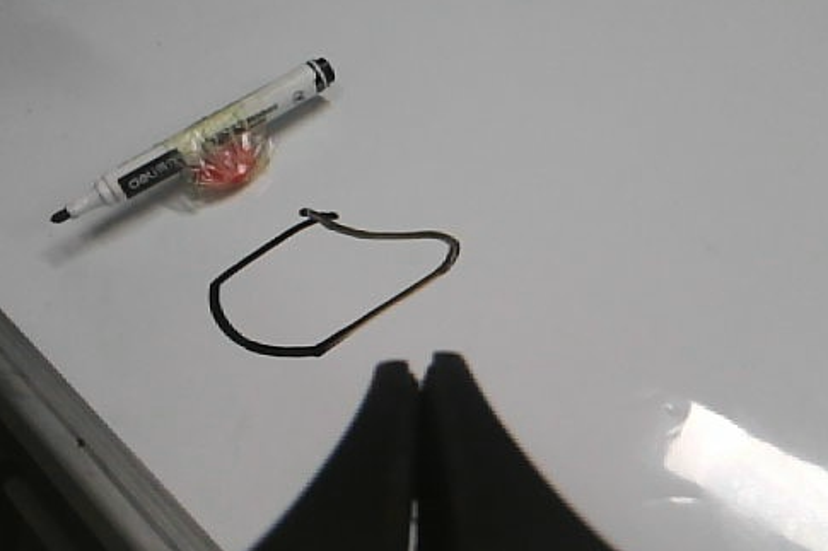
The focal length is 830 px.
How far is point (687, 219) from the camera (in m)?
0.34
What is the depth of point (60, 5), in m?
0.49
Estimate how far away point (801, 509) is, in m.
0.27
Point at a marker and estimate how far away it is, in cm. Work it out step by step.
Pixel: (152, 168)
Edges: (55, 222), (330, 68)
Size in pixels = √((330 − 55)² + (222 − 68)²) = 315 px
Actual size ≈ 13.8 cm
Distance = focal length × actual size ÷ size in pixels = 830 × 13.8 ÷ 315 = 36.4 cm
